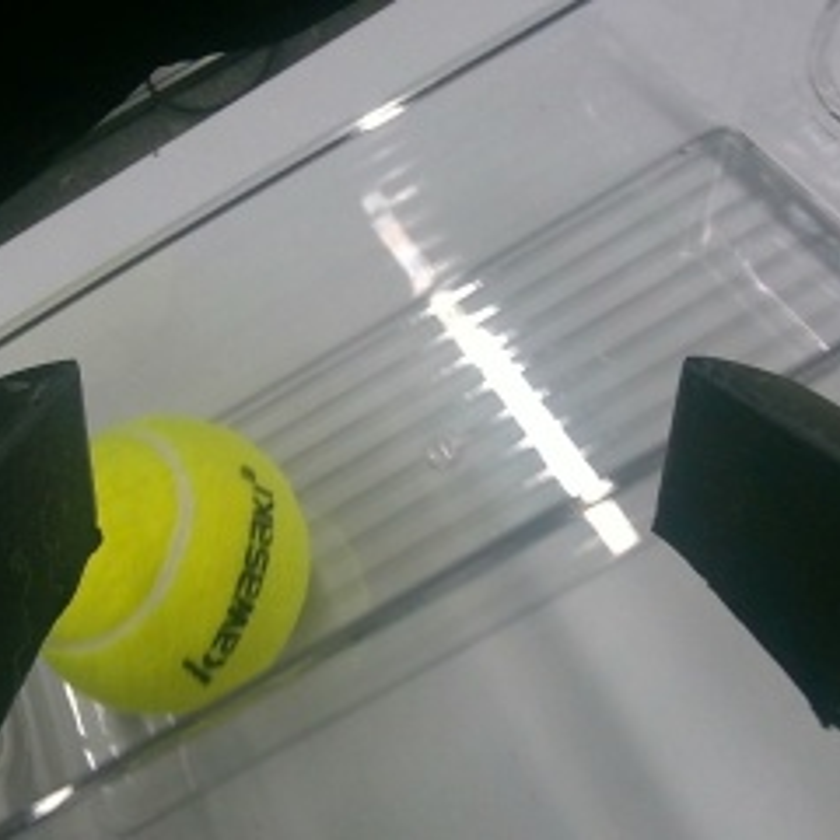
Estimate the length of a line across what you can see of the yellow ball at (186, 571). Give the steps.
Physical span ≈ 6.3 cm
Opposite edges: (153, 716), (220, 430)
Apparent span = √((220 - 153)² + (716 - 430)²) = 294 px
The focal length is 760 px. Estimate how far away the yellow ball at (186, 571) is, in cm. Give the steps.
Distance from the camera = focal length × physical span / apparent span = 760 × 6.3 / 294 = 16.3 cm
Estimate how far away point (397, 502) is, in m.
0.21
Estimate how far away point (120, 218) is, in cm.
28.2
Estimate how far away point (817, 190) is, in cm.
21.0
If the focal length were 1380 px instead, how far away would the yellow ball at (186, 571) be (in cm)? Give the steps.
Distance from the camera = focal length × physical span / apparent span = 1380 × 6.3 / 294 = 29.6 cm
